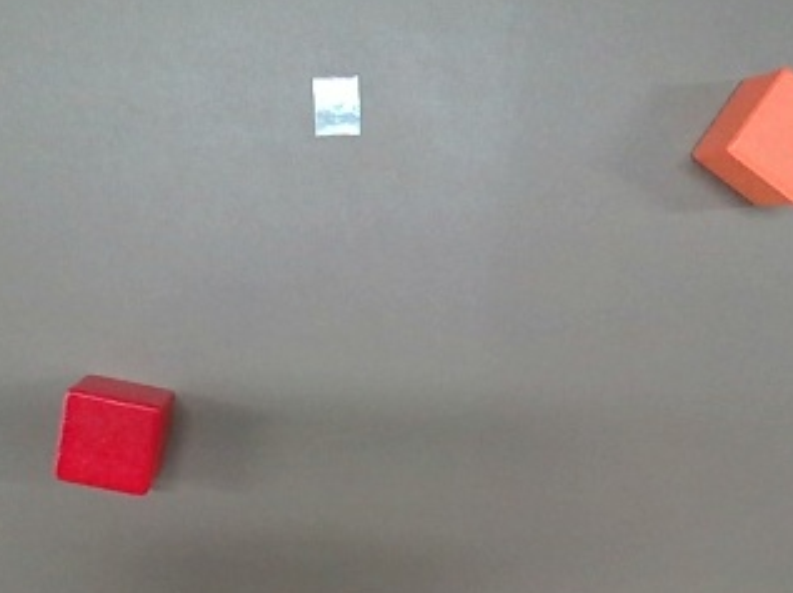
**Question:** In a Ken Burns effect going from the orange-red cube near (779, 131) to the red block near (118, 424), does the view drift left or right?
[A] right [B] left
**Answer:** B

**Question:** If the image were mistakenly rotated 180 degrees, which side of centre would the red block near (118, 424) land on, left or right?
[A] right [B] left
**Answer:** A

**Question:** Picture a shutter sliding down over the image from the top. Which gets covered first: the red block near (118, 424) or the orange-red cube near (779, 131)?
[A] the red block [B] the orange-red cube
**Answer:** B

